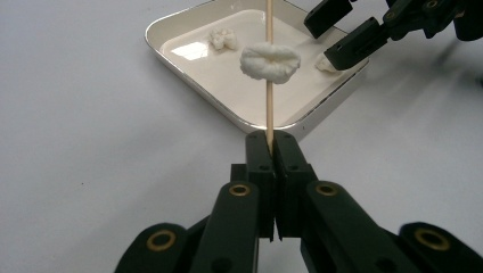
Operator: What does the soft white marshmallow at (x=269, y=60) measure lengthwise in inches?
Robot: 0.8 in
Operator: Which of these is closer to the viewer: the shallow white tray or the soft white marshmallow at (x=269, y=60)?
Robot: the soft white marshmallow
Operator: the soft white marshmallow at (x=269, y=60) how wide
Measure in inches.
Robot: 0.5 in
Operator: Could you work out the distance between the shallow white tray at (x=316, y=90) and the soft white marshmallow at (x=269, y=60) in inches?
Robot: 4.8 in
